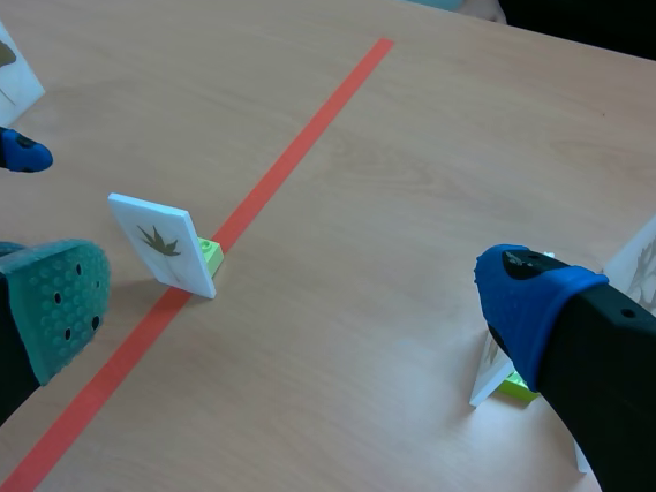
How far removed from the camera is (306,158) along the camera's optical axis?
0.435 meters

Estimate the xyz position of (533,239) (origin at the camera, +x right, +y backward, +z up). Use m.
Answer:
(0.174, -0.378, 0.006)

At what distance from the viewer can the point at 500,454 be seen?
0.934ft

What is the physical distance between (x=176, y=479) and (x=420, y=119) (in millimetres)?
383

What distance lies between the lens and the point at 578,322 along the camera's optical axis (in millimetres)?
81

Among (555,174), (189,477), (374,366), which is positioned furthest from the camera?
(555,174)

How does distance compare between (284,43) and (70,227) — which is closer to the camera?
(70,227)

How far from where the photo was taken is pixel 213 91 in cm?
49.6

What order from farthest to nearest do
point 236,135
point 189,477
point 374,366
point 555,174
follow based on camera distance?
point 236,135 → point 555,174 → point 374,366 → point 189,477

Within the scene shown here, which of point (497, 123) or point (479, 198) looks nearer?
point (479, 198)

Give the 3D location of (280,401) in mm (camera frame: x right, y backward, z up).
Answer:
(-32, -306, -106)

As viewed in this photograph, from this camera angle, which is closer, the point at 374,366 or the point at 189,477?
the point at 189,477

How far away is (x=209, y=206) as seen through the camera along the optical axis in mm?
403

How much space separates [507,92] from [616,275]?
0.248 metres

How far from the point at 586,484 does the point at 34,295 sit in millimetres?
319

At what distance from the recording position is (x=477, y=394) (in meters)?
0.292

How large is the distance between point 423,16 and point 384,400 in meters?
0.489

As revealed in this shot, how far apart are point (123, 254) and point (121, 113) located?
0.610 feet

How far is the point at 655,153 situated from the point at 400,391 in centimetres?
35.2

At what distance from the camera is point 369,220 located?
0.391 metres

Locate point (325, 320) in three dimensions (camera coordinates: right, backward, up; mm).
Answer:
(-2, -339, -56)

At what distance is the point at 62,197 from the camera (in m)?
0.415

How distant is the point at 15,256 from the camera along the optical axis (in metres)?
0.089
